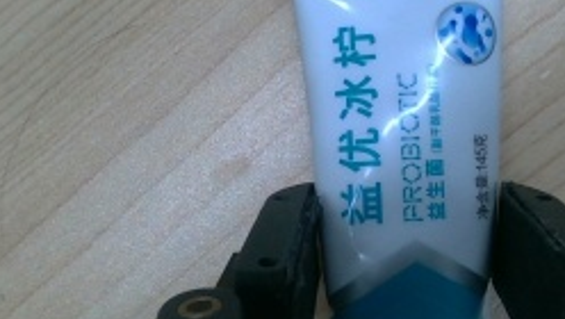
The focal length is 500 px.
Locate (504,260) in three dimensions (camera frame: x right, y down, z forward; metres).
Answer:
(0.039, 0.018, 0.082)

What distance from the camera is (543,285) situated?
69mm

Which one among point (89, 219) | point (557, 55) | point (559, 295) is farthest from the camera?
point (89, 219)

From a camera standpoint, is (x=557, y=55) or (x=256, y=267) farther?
(x=557, y=55)

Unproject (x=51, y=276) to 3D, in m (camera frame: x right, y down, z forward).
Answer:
(-0.054, 0.028, 0.125)

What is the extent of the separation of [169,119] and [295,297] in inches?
2.48

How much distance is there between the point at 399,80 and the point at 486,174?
2.2cm

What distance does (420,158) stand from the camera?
8.0 centimetres

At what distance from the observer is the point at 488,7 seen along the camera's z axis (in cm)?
8.2

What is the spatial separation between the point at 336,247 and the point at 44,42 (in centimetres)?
8.5

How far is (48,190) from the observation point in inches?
4.90

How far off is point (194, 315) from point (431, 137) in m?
0.046

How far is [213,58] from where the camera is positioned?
0.383 feet

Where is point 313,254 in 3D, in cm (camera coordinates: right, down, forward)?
(0.5, 1.6, 8.4)

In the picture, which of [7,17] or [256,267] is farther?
[7,17]

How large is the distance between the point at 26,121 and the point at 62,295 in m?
0.042

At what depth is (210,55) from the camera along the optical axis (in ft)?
0.384

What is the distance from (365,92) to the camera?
0.082 meters

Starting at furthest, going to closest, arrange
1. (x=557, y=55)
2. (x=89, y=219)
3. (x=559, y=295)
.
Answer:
(x=89, y=219), (x=557, y=55), (x=559, y=295)

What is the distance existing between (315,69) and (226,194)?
0.141 feet

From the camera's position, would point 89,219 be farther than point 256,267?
Yes

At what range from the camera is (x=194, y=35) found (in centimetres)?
11.8

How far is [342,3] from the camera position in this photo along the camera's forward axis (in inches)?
3.37
